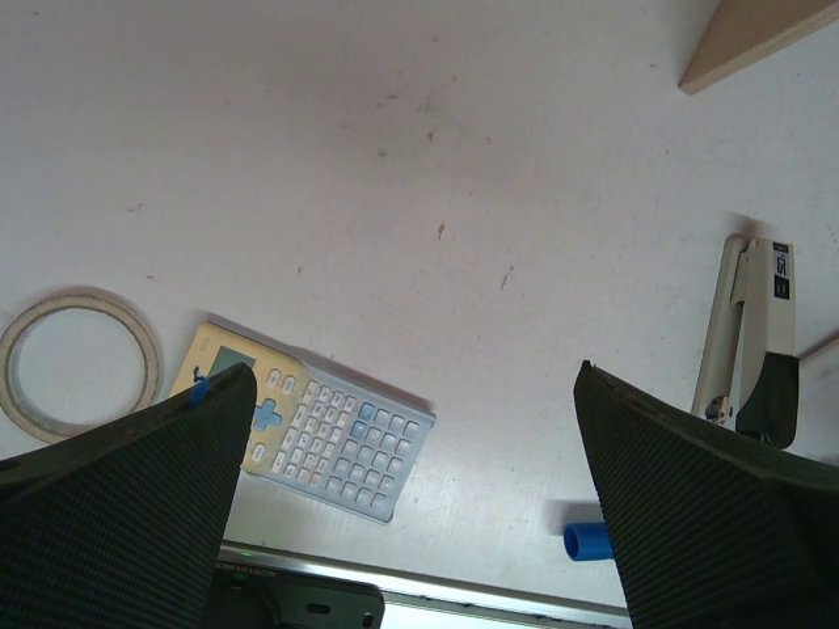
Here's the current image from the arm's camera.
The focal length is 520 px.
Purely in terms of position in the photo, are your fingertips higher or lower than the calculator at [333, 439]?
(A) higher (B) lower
A
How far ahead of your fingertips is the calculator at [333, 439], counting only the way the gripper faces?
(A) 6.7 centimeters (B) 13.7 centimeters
A
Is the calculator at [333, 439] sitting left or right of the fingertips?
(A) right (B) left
B
